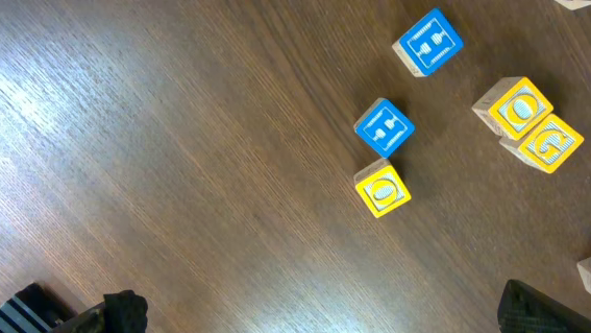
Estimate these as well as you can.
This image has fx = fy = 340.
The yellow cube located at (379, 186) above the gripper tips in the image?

yes

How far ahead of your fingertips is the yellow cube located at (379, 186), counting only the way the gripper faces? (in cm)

15.0 cm

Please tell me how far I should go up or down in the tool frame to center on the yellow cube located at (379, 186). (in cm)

down by 3.4 cm

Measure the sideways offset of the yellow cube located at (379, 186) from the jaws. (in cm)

right by 4.9 cm

